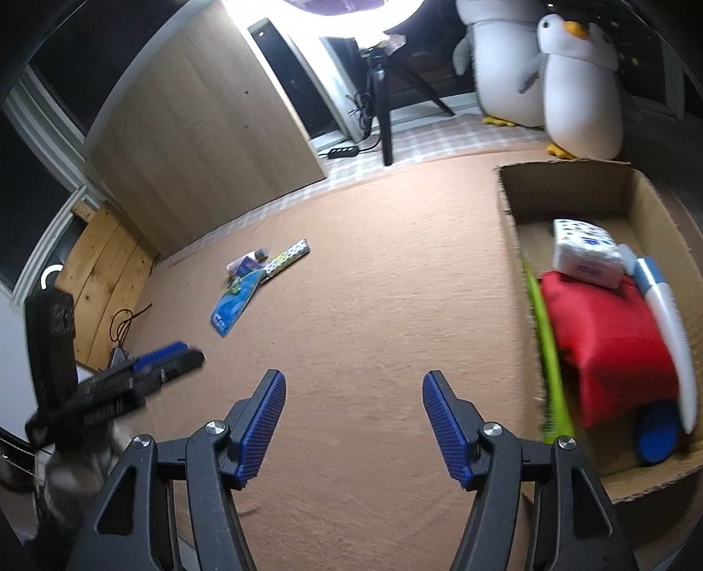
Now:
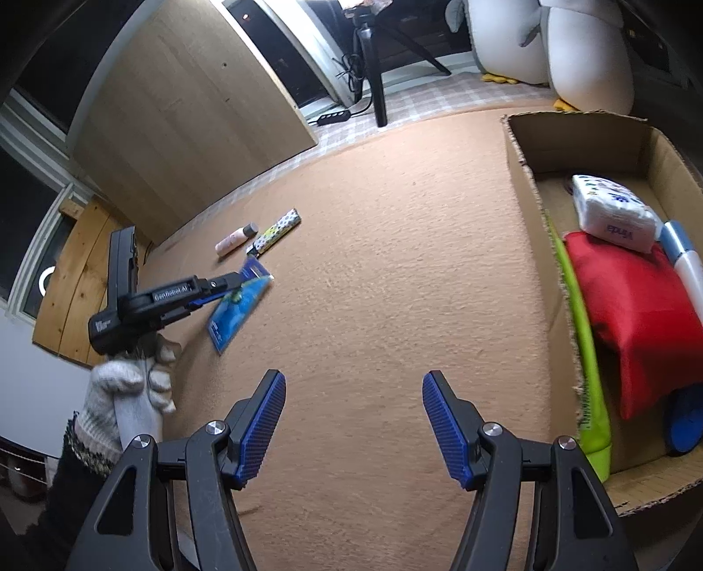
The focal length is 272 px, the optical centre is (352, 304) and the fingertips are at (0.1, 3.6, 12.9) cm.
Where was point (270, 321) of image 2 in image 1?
[278, 340]
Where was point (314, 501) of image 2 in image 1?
[310, 503]
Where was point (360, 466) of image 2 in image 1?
[354, 470]
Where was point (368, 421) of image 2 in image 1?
[363, 430]
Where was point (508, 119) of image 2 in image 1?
[499, 170]
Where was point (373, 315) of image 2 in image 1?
[372, 339]
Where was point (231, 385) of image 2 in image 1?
[231, 388]
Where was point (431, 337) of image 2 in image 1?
[422, 360]
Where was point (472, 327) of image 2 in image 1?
[457, 353]
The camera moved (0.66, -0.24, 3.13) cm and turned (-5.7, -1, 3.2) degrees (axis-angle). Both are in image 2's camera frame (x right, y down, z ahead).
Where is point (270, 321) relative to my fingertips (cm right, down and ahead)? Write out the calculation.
In image 1: (278, 340)
Lens distortion: small
With the camera's turn undone = (278, 340) rotated by (5.7, 1, -3.2) degrees = (285, 317)
Parallax in x = 285 - 270 = 15 px
Pixels from centre = 285 - 352 = -67 px
Depth = (focal length · move right - pixels from centre · move ahead) / parallax = (272 · 0.66 - (-67) · 3.13) / 15 = (179.52 - (-209.71)) / 15 = 389.23 / 15 = 25.9 cm
Right of the camera ≈ -8.1 cm
Down from the camera ≈ 1.7 cm
From the fingertips = (right, down, depth) - fingertips = (-8.1, 1.7, 25.9) - (0.1, 3.6, 12.9) = (-8.2, -1.9, 13.0) cm
Between the fingers? no
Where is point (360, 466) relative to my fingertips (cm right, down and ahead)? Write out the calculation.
In image 1: (354, 470)
Lens distortion: too large to triangulate
Estimated depth ≈ 17.1 cm
Right of the camera ≈ 0.6 cm
Down from the camera ≈ 11.7 cm
From the fingertips = (right, down, depth) - fingertips = (0.6, 11.7, 17.1) - (0.1, 3.6, 12.9) = (0.5, 8.1, 4.2) cm
Between the fingers? no
